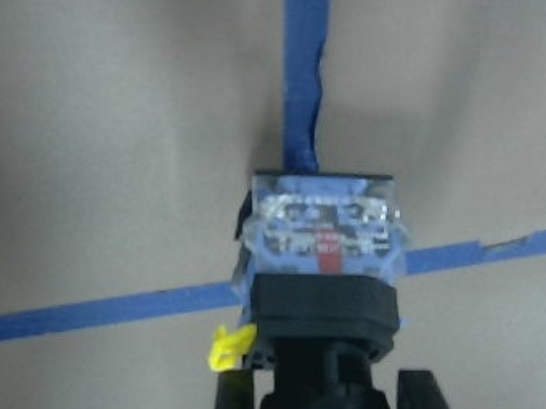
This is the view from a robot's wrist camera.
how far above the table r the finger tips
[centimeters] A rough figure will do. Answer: 6
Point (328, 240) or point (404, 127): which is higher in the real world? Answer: point (328, 240)
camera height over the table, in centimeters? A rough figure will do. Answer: 15
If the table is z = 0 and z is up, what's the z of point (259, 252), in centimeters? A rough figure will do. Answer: 4
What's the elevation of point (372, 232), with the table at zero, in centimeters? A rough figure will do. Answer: 4
